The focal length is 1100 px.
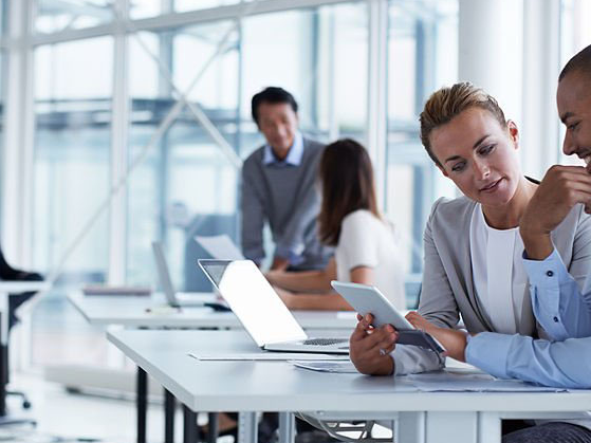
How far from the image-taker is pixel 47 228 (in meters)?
8.14

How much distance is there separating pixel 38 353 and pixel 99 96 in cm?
199

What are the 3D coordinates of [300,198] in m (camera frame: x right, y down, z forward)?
(0.02, -0.10, 4.85)

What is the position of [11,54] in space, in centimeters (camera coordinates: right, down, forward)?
(-216, -127, 826)

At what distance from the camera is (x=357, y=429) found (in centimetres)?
229

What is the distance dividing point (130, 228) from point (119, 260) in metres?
0.24

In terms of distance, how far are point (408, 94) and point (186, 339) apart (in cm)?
385

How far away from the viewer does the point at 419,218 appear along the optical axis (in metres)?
6.27

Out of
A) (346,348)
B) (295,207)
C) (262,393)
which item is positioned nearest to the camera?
(262,393)

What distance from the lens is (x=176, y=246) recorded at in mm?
7383

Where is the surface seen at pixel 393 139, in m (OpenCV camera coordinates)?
(0.56, -0.47, 6.35)

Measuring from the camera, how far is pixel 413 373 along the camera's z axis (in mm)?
2013

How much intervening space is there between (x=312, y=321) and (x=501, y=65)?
8.90 feet

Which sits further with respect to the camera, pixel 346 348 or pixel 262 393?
pixel 346 348

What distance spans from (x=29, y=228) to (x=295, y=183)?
13.0 feet

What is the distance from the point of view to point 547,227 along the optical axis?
78.0 inches

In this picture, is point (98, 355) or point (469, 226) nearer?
point (469, 226)

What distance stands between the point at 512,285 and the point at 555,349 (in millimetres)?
645

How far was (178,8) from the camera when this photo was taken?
7411 mm

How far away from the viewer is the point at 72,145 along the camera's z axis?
8.07 meters

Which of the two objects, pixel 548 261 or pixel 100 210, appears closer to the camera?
pixel 548 261

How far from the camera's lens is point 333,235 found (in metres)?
3.91

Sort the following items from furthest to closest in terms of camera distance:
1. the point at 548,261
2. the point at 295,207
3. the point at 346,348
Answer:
the point at 295,207
the point at 346,348
the point at 548,261
